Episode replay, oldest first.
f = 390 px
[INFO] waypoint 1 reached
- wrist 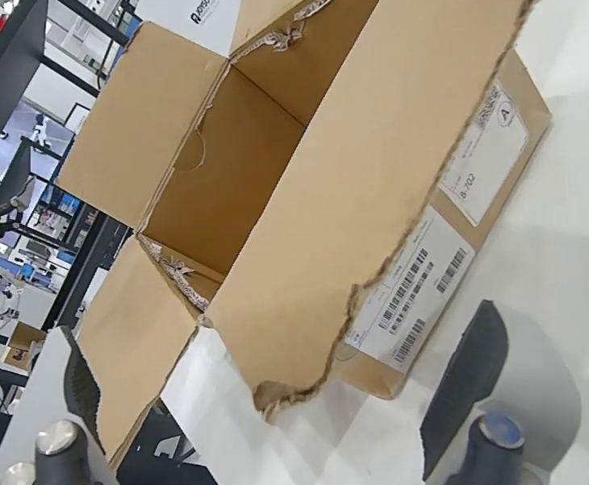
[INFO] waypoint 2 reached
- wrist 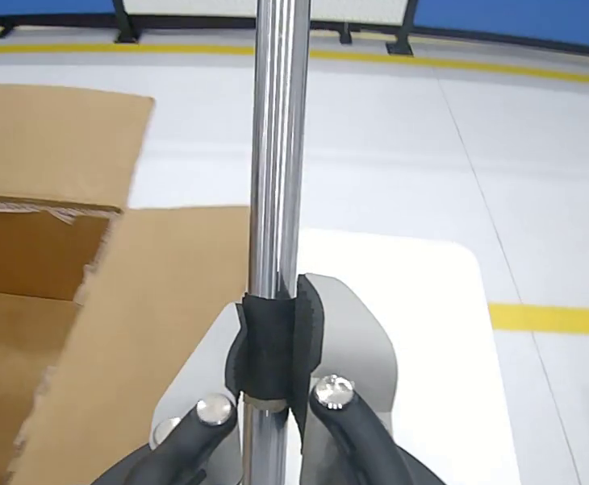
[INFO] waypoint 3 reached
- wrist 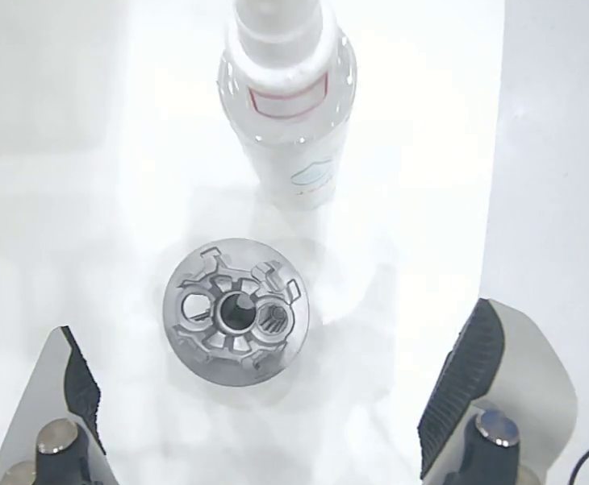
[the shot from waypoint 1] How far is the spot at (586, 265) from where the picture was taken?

22.6 cm

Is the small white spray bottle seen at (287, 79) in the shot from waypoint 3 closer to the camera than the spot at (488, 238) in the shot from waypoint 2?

Yep

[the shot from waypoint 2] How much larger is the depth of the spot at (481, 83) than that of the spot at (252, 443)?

196.4 cm

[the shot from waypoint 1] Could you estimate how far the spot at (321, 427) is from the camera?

32.1 cm

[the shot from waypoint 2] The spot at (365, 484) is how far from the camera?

6.8 cm

